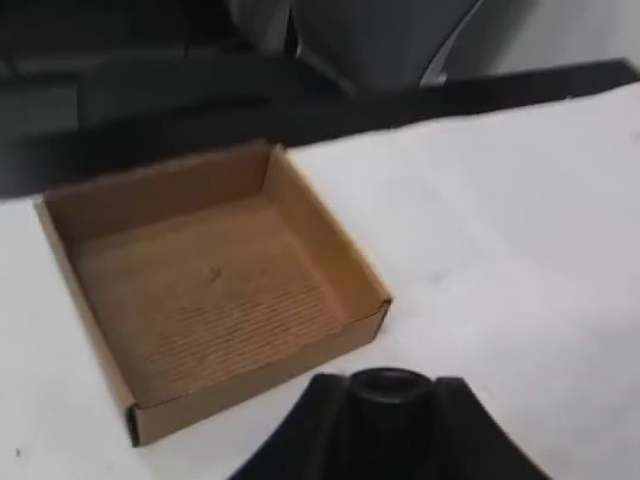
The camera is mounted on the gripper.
distance from camera to the cardboard box at pixel (256, 381)	32.8 centimetres
camera range to the upright black sleeve at pixel (384, 471)	10.7 centimetres
object width the cardboard box at pixel (256, 381)	16.2 centimetres
